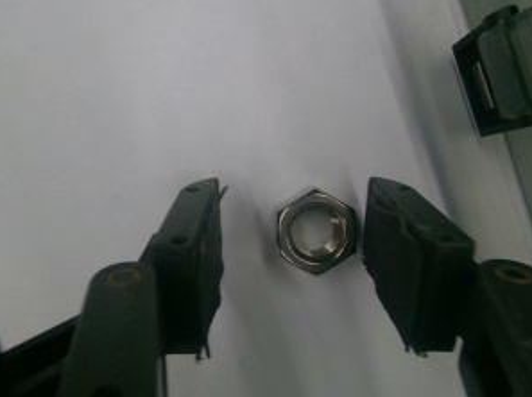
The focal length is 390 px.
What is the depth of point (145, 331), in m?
0.053
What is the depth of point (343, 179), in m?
0.113
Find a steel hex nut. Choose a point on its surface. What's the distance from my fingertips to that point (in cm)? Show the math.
Where the fingertips would meet: pixel (289, 206), depth ≈ 11.2 cm
Steel hex nut: pixel (314, 260), depth ≈ 10.2 cm
Ahead = object depth - fingertip depth = 10.2 - 11.2 = -1.0 cm
Right of the fingertips ≈ 0.6 cm
Down from the fingertips ≈ 1.3 cm
Total distance = √(ahead² + right² + down²) = √((-1.0)² + 0.6² + 1.3²) = 1.7 cm
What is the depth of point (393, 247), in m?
0.079
